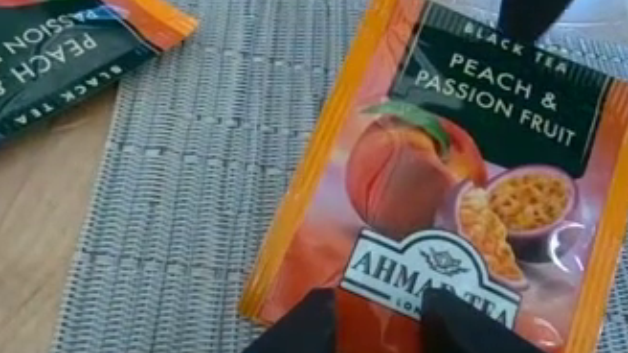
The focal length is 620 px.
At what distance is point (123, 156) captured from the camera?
0.12m

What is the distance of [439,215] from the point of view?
116 millimetres

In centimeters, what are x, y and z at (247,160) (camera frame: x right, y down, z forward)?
(-1.3, -0.3, 12.5)

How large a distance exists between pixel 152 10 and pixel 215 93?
0.03 m

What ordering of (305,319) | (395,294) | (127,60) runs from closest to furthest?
1. (305,319)
2. (395,294)
3. (127,60)

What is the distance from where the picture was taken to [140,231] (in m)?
0.11

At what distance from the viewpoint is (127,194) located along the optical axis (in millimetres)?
115

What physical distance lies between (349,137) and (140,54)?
1.90 inches

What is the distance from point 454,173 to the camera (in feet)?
0.39

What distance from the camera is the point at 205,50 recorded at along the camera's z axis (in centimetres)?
13.9

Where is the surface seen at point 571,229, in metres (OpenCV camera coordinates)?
(0.049, 0.010, 0.117)

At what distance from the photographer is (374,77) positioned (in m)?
0.13

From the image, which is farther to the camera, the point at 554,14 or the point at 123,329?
the point at 554,14

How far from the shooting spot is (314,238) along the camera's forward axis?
0.11 m

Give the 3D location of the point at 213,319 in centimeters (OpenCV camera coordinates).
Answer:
(-1.7, 2.4, 10.5)

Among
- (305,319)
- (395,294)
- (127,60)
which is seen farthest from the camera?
(127,60)

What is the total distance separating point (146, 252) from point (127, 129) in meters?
0.03

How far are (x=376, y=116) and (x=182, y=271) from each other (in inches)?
1.87

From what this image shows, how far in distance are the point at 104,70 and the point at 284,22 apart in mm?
44

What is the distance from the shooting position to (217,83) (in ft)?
0.44

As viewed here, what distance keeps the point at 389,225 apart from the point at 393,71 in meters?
0.03

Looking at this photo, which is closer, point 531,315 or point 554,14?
point 531,315

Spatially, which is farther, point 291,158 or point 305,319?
point 291,158
